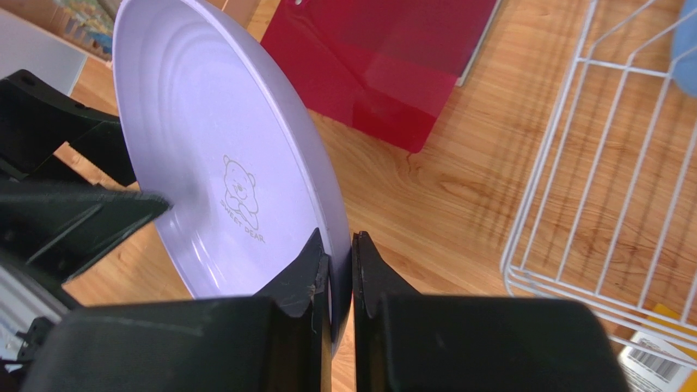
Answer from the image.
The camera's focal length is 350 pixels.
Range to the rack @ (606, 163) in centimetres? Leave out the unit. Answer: 31.7
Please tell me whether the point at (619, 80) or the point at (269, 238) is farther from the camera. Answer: point at (619, 80)
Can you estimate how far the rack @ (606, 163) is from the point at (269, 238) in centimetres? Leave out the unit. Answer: 31.1
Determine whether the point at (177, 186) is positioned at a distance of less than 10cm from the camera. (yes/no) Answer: no
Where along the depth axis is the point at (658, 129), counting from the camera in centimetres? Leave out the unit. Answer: 30.8
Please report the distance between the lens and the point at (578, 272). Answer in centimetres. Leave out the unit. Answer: 31.5
